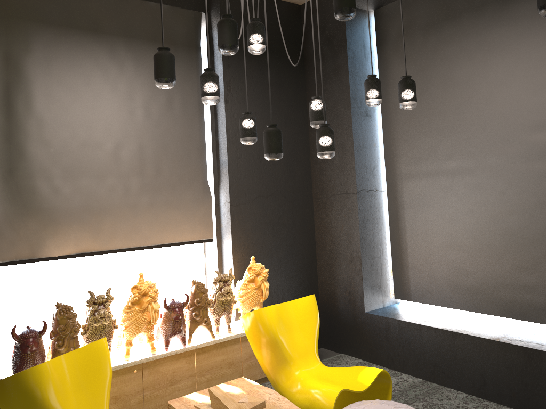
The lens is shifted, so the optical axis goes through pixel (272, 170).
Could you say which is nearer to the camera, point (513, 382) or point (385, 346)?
point (513, 382)

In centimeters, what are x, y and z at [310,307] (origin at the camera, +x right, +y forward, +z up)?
(30, 385, -112)

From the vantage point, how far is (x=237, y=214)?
4759mm

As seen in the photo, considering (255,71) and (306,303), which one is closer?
(306,303)

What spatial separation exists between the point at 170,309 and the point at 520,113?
330 centimetres

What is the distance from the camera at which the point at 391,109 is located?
5.01 m

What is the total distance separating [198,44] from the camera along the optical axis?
4916 millimetres

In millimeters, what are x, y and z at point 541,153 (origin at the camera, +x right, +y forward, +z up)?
(2167, 3807, 135)

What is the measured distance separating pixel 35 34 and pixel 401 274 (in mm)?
4123

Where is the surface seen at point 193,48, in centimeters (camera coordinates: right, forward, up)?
(-82, 486, 126)

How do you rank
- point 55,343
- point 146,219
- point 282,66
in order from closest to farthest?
point 55,343 → point 146,219 → point 282,66

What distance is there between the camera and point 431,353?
164 inches

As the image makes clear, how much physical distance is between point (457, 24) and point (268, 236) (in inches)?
109

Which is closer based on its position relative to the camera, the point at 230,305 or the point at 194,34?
the point at 230,305

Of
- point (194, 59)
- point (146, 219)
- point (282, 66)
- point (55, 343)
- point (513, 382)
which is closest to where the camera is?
point (55, 343)

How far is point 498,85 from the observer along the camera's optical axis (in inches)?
161

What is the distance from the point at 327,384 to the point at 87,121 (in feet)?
9.59

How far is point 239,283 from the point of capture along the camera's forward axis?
4324mm

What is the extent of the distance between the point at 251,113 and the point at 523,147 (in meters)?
2.31

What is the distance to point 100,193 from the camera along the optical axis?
418cm

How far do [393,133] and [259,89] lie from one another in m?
1.50

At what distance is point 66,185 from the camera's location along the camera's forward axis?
4009mm

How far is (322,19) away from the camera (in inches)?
205
